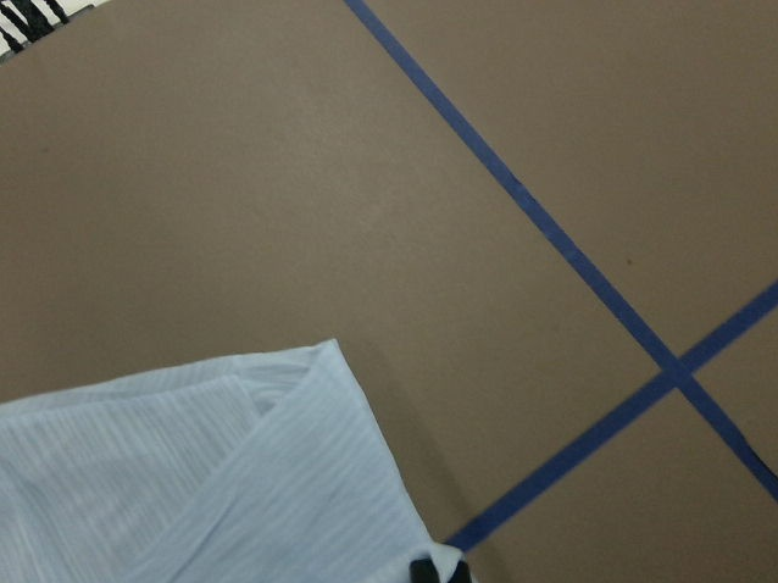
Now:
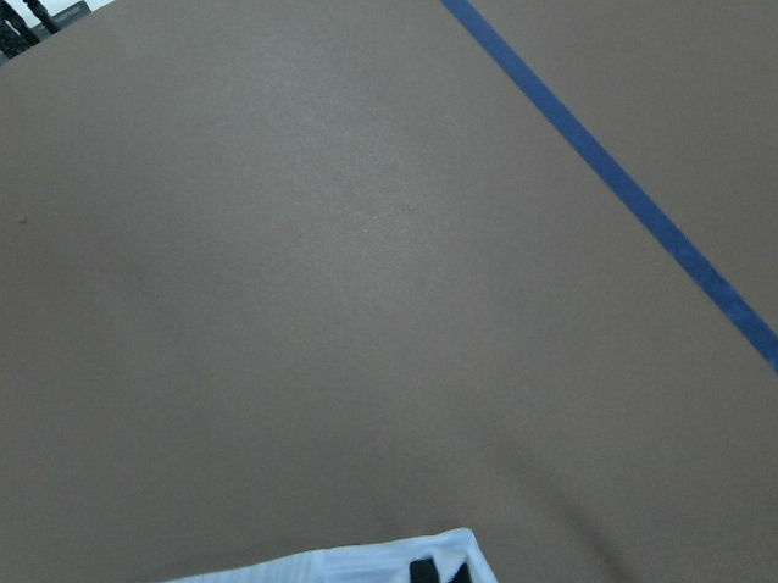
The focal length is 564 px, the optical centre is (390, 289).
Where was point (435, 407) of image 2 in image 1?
[393, 329]
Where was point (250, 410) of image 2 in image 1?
[259, 334]
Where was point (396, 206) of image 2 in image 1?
[366, 186]
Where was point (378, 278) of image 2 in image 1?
[352, 238]
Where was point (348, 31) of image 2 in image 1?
[330, 56]
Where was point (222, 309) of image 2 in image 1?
[238, 263]
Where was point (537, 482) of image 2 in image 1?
[465, 379]
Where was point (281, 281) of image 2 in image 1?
[280, 242]
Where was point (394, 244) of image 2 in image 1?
[364, 213]
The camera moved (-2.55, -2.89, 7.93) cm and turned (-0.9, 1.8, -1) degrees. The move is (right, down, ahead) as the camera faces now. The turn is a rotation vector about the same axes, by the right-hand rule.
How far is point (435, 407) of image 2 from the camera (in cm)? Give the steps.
In image 1: (393, 329)
Lens distortion: small
Without the rotation = (393, 329) rotated by (0.9, -1.8, 1) degrees = (375, 320)
Shift in y = 320 − 407 = -87 px
Pixels from centre = 320 − 289 = 31 px
Depth = (focal length × move down − pixels from centre × move ahead) ÷ shift = (564 × (-2.89) − 31 × 7.93) ÷ (-87) = (-1629.96 − 245.83) ÷ (-87) = -1875.79 ÷ (-87) = 21.6 cm
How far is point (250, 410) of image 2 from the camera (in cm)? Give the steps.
In image 1: (259, 334)
Lens distortion: small
Without the rotation = (259, 334) rotated by (0.9, -1.8, 1) degrees = (240, 323)
Shift in y = 323 − 410 = -87 px
Pixels from centre = 323 − 289 = 34 px
Depth = (focal length × move down − pixels from centre × move ahead) ÷ shift = (564 × (-2.89) − 34 × 7.93) ÷ (-87) = (-1629.96 − 269.62) ÷ (-87) = -1899.58 ÷ (-87) = 21.8 cm
